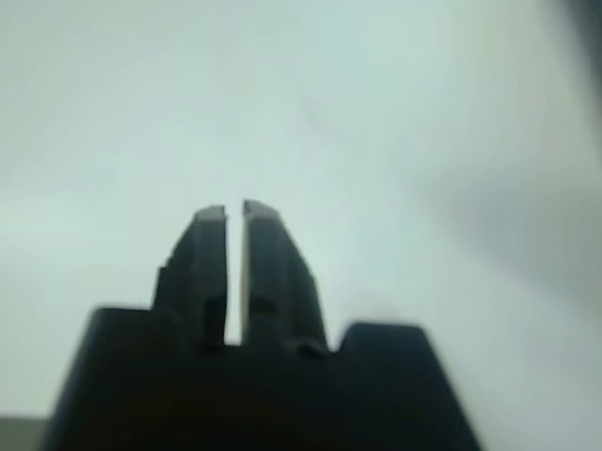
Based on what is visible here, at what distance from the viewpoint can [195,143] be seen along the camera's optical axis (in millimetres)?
223

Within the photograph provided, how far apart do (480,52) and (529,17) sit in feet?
0.05

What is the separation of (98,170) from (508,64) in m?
0.26

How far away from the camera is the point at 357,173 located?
0.572ft

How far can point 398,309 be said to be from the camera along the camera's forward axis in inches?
6.67

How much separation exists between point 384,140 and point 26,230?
0.35 metres

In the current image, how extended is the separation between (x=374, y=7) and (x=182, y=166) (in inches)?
5.14

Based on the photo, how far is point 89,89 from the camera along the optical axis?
0.27 m

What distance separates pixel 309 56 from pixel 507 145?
0.09 meters

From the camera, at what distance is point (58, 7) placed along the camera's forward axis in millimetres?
284

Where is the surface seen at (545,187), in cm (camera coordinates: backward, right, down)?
(-14.3, 8.0, -1.2)

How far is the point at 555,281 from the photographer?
0.14 meters

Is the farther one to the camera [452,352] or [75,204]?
[75,204]

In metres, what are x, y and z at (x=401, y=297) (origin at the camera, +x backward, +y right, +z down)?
(-0.168, 0.041, 0.030)

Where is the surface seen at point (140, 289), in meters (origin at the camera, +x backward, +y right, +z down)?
(-0.258, -0.113, 0.045)

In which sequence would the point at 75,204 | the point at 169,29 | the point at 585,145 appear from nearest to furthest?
the point at 585,145 → the point at 169,29 → the point at 75,204

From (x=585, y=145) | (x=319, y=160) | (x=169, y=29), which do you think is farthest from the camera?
(x=169, y=29)

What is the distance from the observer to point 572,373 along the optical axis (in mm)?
142

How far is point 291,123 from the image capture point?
0.19 metres

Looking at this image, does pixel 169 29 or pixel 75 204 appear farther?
pixel 75 204

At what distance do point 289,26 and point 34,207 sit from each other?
29.3 centimetres

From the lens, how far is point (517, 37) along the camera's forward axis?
14.3cm

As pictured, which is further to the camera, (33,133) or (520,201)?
(33,133)
